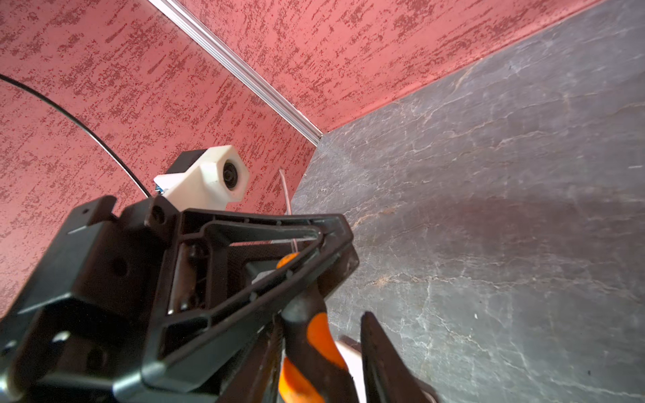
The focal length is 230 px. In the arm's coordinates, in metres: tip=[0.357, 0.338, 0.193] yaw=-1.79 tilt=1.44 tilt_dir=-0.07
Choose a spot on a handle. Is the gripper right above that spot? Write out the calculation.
Handle: at (313, 334)
Going straight down, the gripper lands at: (316, 325)
Error right in the picture ≈ 0.008 m
Error up in the picture ≈ -0.007 m
Picture right, in the arm's axes = (cos(yaw), sin(yaw)) = (cos(-1.79), sin(-1.79)) = (-0.217, -0.976)
Picture up, in the arm's axes = (-sin(yaw), cos(yaw)) = (0.976, -0.217)
Move = error right × picture right + error up × picture up = 0.008 × (-0.217, -0.976) + (-0.007) × (0.976, -0.217) = (-0.009, -0.006) m
Goal = tip + move = (0.357, 0.338) + (-0.009, -0.006) = (0.348, 0.332) m
Distance to move = √((-0.009)² + (-0.006)²) = 0.011 m
Lined up (within 0.02 m)? 0.011 < 0.02, so yes
